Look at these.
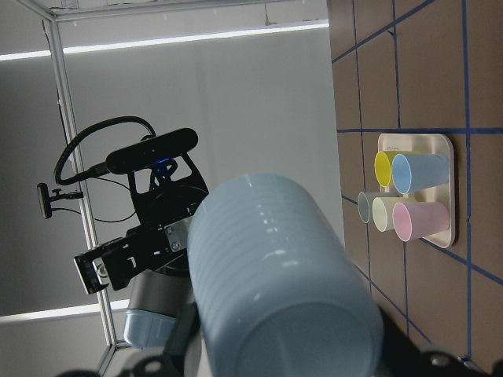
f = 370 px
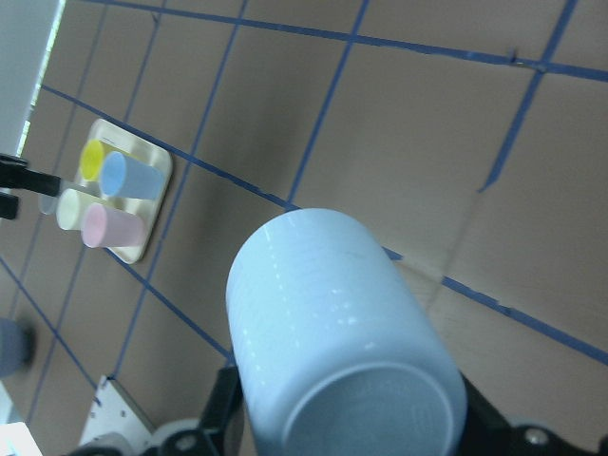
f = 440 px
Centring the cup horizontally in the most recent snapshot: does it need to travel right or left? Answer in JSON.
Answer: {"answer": "right"}
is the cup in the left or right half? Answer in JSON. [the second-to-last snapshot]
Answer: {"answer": "right"}
